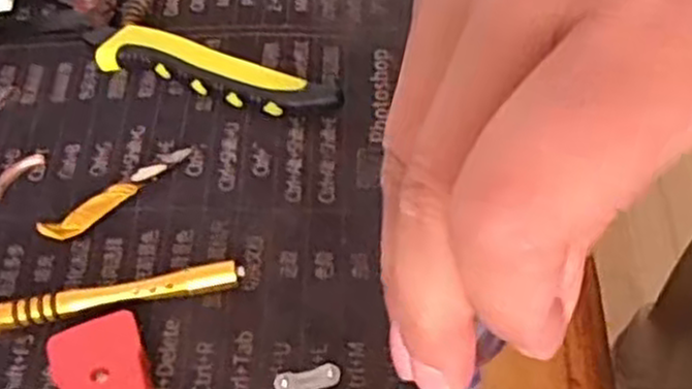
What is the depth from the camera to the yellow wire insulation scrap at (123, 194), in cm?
30.1
